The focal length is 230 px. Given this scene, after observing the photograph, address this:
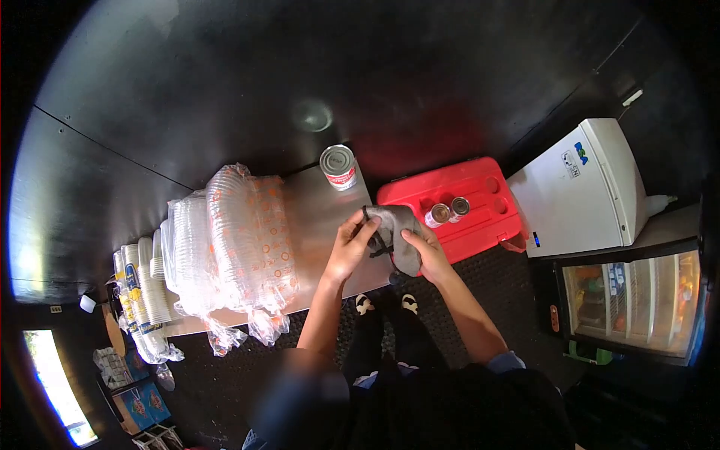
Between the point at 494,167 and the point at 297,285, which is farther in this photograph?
the point at 494,167

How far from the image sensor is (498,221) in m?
0.906

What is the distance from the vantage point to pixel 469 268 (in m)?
1.284

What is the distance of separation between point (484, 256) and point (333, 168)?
3.867 feet

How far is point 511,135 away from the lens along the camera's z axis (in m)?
0.784

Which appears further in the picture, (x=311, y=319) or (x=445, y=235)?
(x=445, y=235)

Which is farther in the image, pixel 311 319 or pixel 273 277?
pixel 273 277

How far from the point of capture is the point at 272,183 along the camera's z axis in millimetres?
507

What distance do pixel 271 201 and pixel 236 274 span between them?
0.622ft

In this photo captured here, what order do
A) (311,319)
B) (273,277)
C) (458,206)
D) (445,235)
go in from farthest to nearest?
(445,235) > (458,206) > (273,277) > (311,319)

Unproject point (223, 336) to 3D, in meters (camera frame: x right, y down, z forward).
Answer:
(-0.329, 0.244, 0.425)

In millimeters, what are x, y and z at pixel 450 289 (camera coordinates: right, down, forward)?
(143, 95, 356)

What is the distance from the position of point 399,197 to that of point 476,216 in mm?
347

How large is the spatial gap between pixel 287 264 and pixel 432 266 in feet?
1.023

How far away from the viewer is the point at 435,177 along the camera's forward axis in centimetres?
93.0

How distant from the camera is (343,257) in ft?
1.102

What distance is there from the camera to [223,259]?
37.4 cm

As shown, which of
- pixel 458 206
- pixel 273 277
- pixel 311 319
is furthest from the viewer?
pixel 458 206

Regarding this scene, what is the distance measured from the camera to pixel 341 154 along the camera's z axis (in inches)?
18.59

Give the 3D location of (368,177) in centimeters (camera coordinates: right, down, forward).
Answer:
(1.3, -20.1, 82.7)

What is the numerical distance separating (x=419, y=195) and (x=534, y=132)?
0.642 meters

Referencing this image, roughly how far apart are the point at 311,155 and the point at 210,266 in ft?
1.189

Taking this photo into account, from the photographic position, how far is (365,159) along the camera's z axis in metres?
0.710
